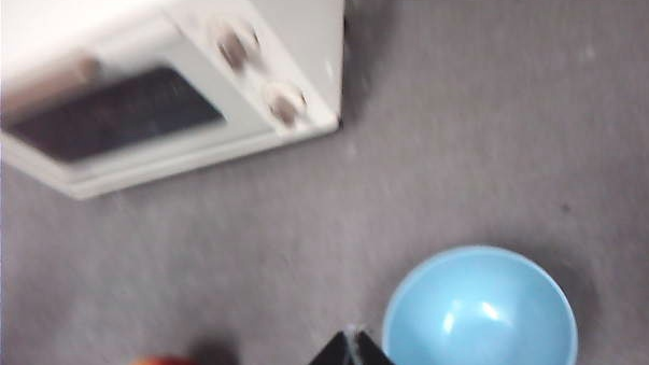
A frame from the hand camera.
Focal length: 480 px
Prompt: What's the distance to the blue bowl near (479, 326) from the camera position?
Response: 13.9 in

Prompt: how much to nudge the hand left or right for the blue bowl
Response: 3.6 in to the right

